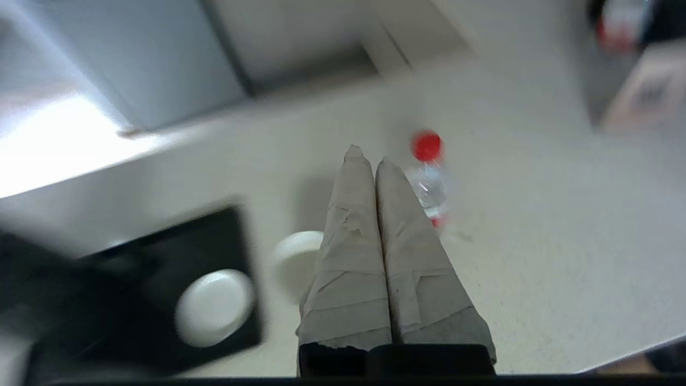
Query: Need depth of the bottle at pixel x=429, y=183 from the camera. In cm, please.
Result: 39.9 cm
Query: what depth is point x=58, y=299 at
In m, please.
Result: 0.458 m
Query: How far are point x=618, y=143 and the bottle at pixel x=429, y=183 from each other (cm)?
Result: 39.0 cm
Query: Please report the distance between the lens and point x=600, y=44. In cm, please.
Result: 60.4 cm
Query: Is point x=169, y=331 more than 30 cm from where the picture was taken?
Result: yes
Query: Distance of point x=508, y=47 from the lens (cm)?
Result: 72.1 cm
